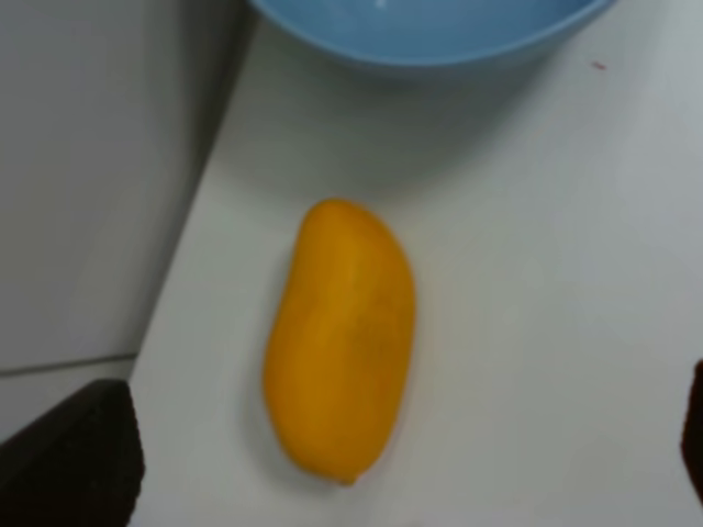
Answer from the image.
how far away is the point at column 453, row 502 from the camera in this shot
26.6 cm

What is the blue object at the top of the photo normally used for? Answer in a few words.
Holding food or other items

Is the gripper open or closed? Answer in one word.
Open

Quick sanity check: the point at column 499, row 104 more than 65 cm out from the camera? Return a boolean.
false

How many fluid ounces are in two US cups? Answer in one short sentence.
Two US cups hold 16 US fluid ounces.

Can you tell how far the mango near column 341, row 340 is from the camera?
26.6 cm

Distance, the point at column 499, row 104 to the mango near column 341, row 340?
12.1 cm

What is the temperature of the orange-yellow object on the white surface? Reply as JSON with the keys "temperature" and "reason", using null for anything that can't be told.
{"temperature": null, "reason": "A photo can't show how warm or cold the object is."}

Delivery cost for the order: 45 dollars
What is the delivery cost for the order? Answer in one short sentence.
The delivery cost is 45 dollars.

